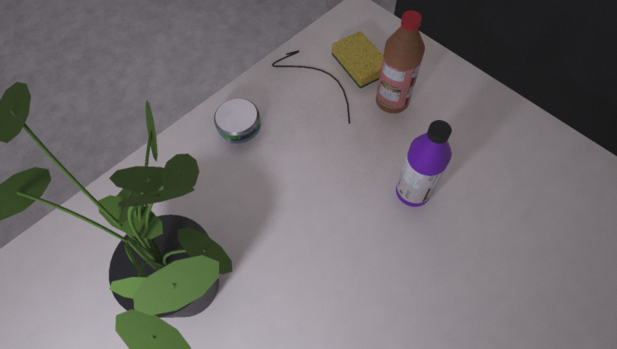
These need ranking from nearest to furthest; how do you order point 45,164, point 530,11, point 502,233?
point 502,233, point 530,11, point 45,164

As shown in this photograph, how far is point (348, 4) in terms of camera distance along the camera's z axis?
3.140ft

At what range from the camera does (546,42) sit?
3.030 feet

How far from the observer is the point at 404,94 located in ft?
2.504

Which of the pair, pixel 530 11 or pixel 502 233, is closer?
pixel 502 233

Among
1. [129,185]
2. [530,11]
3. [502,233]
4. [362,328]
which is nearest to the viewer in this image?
[129,185]

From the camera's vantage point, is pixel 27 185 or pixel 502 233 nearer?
pixel 27 185

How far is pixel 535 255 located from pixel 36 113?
2.053m

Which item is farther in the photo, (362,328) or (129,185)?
(362,328)

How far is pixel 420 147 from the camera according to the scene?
23.41 inches

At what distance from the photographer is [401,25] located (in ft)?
2.150

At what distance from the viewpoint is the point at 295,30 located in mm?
2095

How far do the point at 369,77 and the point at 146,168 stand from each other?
0.504m

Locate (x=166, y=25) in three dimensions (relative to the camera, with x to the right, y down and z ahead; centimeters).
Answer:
(-72.3, -75.7, 213.7)

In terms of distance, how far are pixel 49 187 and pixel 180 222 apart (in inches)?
56.56

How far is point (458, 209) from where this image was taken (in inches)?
28.18

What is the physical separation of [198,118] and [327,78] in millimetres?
269

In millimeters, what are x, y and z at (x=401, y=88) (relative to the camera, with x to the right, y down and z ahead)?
(166, -153, 746)

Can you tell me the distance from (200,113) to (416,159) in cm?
44.1

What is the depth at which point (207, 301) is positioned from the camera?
0.611m

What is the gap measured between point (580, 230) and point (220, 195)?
0.606 metres

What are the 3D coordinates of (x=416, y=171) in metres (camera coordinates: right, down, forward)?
(0.160, -0.005, 0.622)

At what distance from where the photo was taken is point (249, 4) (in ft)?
7.188
